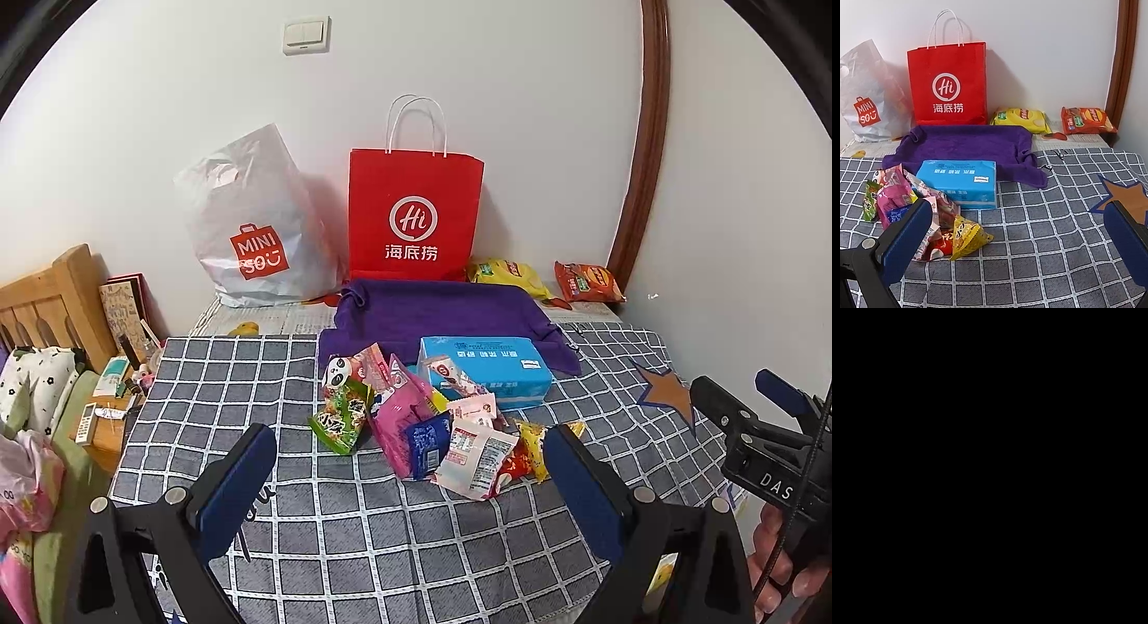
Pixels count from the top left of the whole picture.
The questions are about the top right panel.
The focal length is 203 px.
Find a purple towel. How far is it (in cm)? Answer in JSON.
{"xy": [968, 146], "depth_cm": 54.6}
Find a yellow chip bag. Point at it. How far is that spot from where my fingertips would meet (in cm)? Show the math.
Where the fingertips would meet: at (1020, 198), depth ≈ 12.9 cm
Yellow chip bag: at (1019, 118), depth ≈ 63.1 cm
Ahead = object depth - fingertip depth = 63.1 - 12.9 = 50.2 cm
Right of the fingertips ≈ 0.1 cm
Down from the fingertips ≈ -11.4 cm
Total distance = sqrt(ahead^2 + right^2 + down^2) = sqrt(50.2^2 + 0.1^2 + (-11.4)^2) = 51.5 cm
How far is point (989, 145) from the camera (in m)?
0.553
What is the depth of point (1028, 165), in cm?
42.9
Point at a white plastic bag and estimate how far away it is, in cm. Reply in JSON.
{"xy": [866, 97], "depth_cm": 45.9}
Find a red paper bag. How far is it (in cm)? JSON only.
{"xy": [949, 84], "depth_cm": 52.9}
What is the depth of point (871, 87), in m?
0.448
